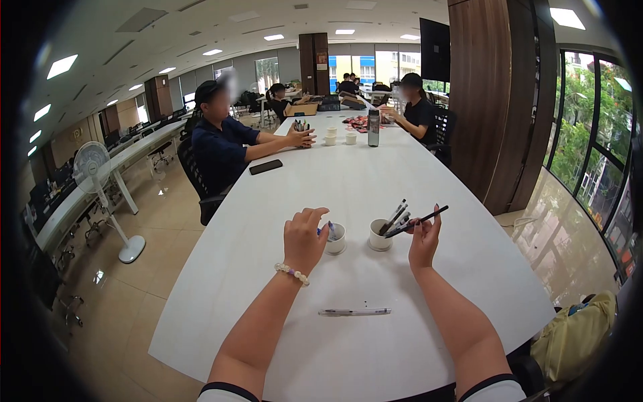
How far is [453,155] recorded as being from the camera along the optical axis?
158.6 centimetres

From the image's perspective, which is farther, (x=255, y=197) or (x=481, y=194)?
(x=481, y=194)

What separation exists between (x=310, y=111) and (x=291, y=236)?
175.2 cm

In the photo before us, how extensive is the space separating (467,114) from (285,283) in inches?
70.96

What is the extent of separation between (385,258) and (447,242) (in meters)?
0.17

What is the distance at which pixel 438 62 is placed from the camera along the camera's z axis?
1.80 metres

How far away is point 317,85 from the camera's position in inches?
201.31

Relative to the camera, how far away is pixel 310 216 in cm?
37.0

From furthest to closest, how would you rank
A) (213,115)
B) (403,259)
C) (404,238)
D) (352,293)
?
(213,115), (404,238), (403,259), (352,293)

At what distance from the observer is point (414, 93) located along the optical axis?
1445 mm

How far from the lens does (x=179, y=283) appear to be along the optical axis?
14.94 inches

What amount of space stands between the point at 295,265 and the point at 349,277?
0.16m

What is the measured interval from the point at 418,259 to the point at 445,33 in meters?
2.54

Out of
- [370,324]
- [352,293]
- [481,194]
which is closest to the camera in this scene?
[370,324]

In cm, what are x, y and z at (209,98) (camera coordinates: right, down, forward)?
(-64.7, -46.3, 87.6)

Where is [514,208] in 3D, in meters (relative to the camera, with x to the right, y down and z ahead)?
(1.762, 0.210, 1.395)

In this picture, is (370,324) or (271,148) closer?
(370,324)

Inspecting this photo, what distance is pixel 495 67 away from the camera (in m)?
0.94

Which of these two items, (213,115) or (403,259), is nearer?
(403,259)

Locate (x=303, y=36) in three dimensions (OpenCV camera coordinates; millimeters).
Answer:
(-687, -3631, 4012)

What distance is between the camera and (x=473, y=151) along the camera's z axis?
1388 millimetres

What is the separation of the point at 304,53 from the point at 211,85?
4.62 meters

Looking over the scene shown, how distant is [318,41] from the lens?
4026mm
